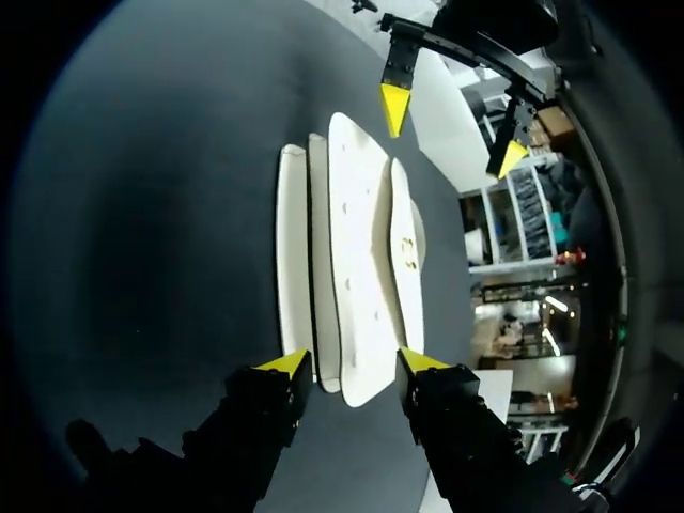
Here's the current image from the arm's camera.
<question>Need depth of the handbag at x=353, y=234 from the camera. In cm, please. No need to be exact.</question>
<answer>14</answer>
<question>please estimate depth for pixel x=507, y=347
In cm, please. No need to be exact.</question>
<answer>295</answer>
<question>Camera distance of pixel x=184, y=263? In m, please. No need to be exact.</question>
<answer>0.11</answer>
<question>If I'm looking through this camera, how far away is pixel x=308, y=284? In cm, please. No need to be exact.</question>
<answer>17</answer>
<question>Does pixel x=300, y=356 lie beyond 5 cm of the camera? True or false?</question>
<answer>true</answer>
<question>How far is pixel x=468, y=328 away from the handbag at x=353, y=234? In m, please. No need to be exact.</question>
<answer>0.58</answer>
